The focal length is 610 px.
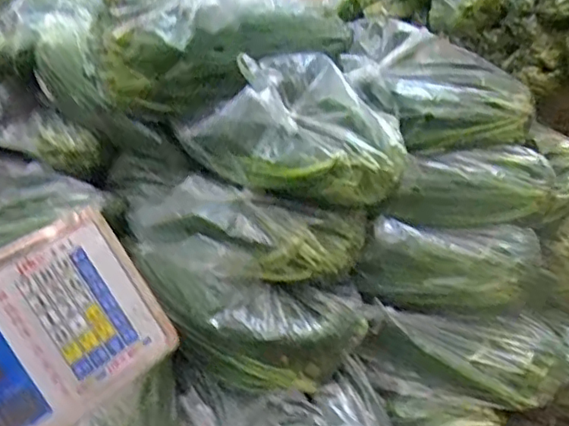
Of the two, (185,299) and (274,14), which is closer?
(185,299)

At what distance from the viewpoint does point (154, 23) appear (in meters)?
0.878

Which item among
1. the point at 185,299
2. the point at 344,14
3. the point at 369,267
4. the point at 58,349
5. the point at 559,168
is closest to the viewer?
the point at 58,349

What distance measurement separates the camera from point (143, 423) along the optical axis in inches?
30.05

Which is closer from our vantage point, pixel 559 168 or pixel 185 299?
pixel 185 299

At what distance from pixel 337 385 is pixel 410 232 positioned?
0.814 feet

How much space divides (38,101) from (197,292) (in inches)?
22.23

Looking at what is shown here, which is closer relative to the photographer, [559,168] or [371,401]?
[371,401]

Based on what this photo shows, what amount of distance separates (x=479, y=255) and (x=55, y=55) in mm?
771

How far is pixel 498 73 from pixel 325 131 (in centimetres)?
39.2

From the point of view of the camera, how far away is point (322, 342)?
2.535 ft

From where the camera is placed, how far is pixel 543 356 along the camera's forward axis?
87.9cm

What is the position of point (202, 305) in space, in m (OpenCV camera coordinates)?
(-0.109, 0.122, 0.802)

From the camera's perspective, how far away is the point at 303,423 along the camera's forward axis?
0.736m

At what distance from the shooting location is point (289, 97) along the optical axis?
914 mm

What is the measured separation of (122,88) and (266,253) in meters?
0.356

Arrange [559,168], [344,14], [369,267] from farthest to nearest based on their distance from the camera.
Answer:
[344,14] → [559,168] → [369,267]

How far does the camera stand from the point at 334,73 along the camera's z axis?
3.029ft

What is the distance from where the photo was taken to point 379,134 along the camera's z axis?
0.878 m

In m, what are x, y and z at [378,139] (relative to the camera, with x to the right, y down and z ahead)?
(0.134, -0.106, 0.869)

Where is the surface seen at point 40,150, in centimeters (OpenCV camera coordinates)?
(-41.5, -10.6, 103.1)

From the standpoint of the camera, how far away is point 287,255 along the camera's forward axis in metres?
0.828

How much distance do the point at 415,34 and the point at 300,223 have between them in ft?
1.528
